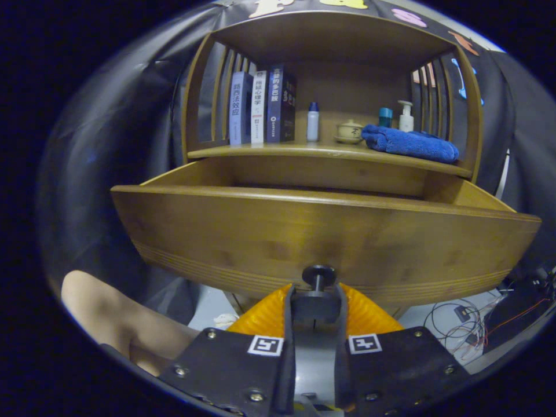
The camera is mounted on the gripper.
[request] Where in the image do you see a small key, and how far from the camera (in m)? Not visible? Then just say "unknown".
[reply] unknown
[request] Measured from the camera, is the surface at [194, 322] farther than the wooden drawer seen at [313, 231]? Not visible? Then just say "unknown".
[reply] Yes.
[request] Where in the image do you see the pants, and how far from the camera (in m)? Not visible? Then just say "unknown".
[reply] unknown
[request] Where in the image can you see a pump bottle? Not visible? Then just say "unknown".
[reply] [405, 116]
